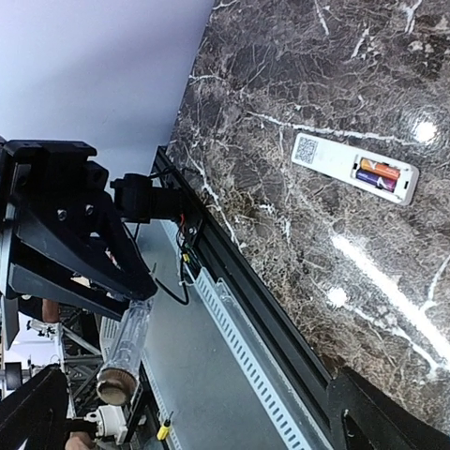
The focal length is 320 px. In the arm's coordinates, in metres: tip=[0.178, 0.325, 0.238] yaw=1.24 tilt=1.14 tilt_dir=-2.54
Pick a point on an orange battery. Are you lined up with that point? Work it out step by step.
Orange battery: pixel (377, 168)
Going straight down, the gripper lands at: (443, 305)
Gap right in the image ≈ -0.049 m
Gap up in the image ≈ 0.123 m
Image right, in the arm's axes = (cos(yaw), sin(yaw)) = (cos(1.24), sin(1.24)) = (0.325, 0.946)
Image up, in the arm's axes = (-sin(yaw), cos(yaw)) = (-0.946, 0.325)
Move = gap right · image right + gap up · image up = -0.049 · (0.325, 0.946) + 0.123 · (-0.946, 0.325) = (-0.132, -0.006) m
New position = tip + move = (0.178, 0.325) + (-0.132, -0.006) = (0.046, 0.319) m
Distance to move = √((-0.132)² + (-0.006)²) = 0.132 m
Lined up (within 0.02 m)? 0.132 ≥ 0.02, so no
